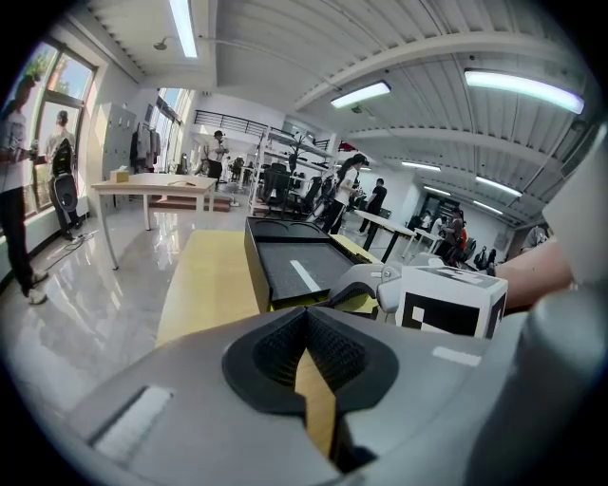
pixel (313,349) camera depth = 3.7 in
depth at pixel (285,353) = 3.1 in
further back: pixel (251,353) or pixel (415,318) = Pixel (415,318)
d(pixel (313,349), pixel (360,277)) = 4.3 in
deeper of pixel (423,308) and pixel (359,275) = Pixel (359,275)
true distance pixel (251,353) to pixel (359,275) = 6.1 in
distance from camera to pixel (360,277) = 6.9 in
